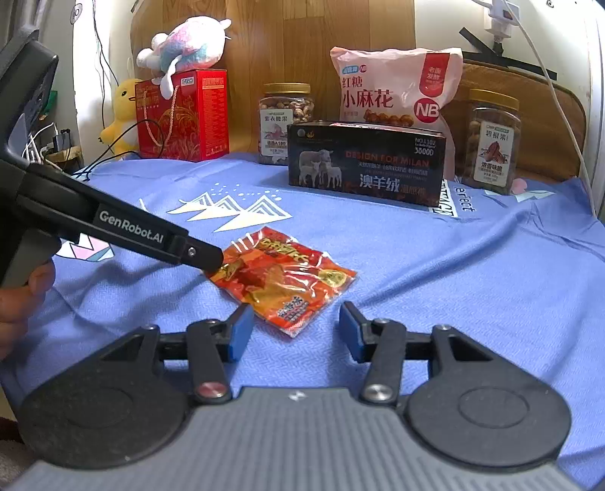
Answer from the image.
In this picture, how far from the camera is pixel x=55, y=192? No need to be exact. 8 cm
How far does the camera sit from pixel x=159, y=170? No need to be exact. 47 cm
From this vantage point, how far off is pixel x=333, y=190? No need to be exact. 36 cm
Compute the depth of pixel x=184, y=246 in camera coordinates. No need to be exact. 14 cm
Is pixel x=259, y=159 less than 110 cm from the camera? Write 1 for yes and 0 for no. 1
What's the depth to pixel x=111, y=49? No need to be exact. 62 cm
